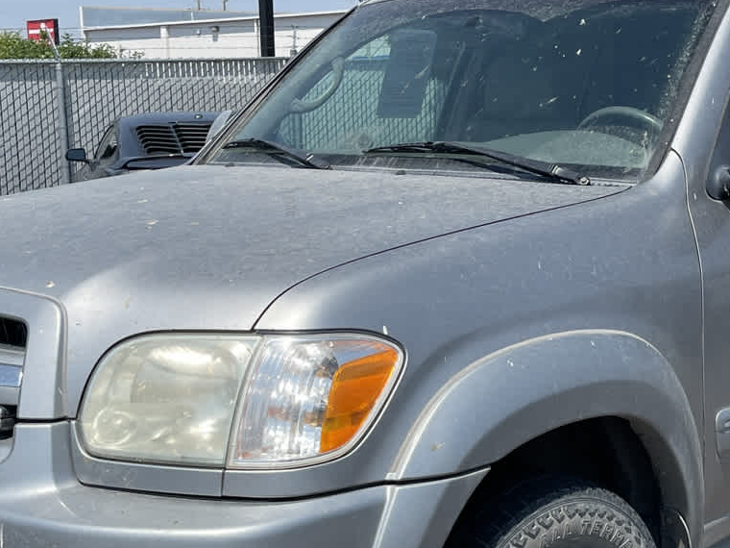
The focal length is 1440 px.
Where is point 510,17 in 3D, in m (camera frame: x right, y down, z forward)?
(0.41, -0.72, 4.04)

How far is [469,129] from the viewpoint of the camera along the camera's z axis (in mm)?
3803

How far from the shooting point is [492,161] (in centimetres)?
358

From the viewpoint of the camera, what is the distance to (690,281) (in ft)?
10.8

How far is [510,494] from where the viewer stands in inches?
115

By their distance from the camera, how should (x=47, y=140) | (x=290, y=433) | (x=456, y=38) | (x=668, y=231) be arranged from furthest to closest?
(x=47, y=140)
(x=456, y=38)
(x=668, y=231)
(x=290, y=433)

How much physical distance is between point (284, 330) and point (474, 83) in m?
1.52

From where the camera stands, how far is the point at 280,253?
9.38 ft

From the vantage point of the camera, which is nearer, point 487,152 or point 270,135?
point 487,152

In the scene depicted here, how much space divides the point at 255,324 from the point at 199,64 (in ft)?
45.8

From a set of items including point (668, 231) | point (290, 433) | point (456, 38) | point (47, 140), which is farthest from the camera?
point (47, 140)

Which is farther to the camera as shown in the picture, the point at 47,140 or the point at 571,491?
the point at 47,140

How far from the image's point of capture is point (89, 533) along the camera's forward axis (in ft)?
8.42

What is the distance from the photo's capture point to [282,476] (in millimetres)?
2554

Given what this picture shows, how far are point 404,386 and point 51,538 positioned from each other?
0.69m

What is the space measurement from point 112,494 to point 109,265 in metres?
0.47

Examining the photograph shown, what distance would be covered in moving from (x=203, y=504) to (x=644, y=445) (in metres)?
1.14

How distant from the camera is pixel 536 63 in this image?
3822mm

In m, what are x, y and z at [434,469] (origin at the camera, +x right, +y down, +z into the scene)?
(0.13, 0.36, 2.67)

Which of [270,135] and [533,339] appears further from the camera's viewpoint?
[270,135]

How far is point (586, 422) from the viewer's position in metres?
3.16

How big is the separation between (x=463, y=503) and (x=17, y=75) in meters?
12.9

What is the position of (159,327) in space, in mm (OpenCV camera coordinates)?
(-377, 99, 2686)
